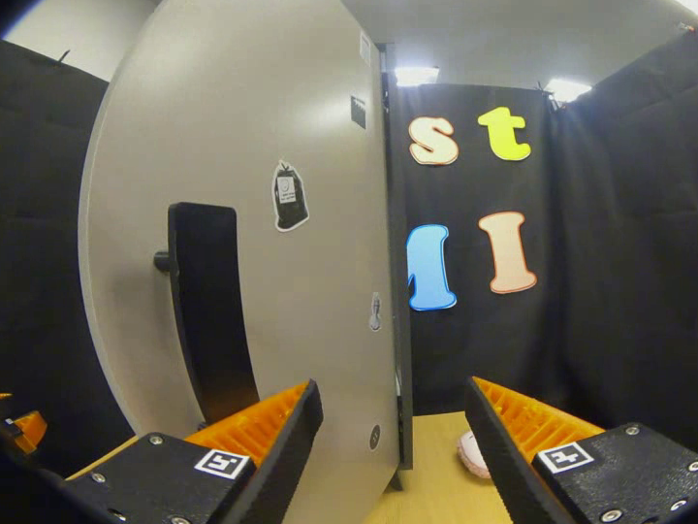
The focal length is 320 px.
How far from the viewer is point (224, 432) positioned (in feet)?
0.304

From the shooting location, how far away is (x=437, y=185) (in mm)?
1018

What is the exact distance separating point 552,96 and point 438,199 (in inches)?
33.67

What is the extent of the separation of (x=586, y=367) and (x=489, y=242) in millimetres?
595

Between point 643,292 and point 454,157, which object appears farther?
point 454,157

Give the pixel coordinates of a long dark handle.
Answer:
(208,315)

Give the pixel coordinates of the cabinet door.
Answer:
(249, 276)

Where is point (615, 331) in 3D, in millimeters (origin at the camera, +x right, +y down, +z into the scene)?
(773, 253, 648)

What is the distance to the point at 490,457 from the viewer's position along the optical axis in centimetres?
8.9

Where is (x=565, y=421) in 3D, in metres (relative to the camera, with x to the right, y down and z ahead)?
(0.074, 0.067, 0.077)

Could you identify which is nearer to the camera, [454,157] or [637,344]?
[637,344]

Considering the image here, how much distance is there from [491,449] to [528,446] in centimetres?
2.0

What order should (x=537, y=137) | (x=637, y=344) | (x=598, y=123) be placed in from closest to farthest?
(x=637, y=344) < (x=598, y=123) < (x=537, y=137)

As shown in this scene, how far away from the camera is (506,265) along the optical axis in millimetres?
944

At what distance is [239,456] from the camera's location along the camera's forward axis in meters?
0.073

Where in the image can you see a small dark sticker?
(291, 197)

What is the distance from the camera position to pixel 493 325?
927mm

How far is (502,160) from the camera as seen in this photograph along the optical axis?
99.7 centimetres

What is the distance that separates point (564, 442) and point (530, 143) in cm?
127.5

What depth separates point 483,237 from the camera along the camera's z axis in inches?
38.18
